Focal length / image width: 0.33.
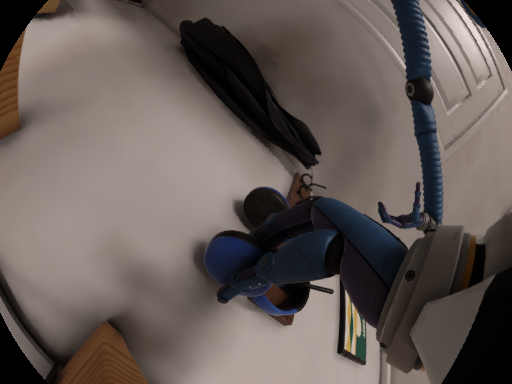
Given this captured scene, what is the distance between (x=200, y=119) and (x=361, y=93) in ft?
2.008

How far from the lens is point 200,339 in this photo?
13.2 centimetres

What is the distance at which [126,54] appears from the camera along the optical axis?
242 mm

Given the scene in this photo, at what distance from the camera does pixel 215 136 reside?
0.371 m

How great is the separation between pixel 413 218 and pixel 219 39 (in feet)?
2.845

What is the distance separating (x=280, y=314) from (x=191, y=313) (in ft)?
0.346

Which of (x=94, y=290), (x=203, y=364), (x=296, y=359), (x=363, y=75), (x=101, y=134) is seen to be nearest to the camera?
(x=94, y=290)

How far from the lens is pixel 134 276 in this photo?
4.88 inches

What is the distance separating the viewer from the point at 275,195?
9.89 inches

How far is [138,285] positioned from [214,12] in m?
1.065

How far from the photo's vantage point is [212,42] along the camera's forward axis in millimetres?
418

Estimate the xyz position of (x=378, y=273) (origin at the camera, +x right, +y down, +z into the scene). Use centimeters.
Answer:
(4.7, 3.2, 4.9)

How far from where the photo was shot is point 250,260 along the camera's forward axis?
139 millimetres

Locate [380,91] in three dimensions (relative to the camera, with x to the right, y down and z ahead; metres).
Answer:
(0.502, -0.405, 0.473)

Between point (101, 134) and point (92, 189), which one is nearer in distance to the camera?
point (92, 189)

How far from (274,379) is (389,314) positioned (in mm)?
266

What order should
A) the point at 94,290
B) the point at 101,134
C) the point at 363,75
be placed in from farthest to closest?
the point at 363,75, the point at 101,134, the point at 94,290

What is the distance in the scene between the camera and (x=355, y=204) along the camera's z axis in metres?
0.707

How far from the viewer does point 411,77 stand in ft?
0.971

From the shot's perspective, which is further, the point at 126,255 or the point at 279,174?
the point at 279,174

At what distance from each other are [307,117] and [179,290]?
69.4 cm

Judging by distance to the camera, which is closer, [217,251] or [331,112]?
[217,251]

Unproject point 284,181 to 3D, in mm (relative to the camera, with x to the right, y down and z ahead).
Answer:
(93, -34, 552)
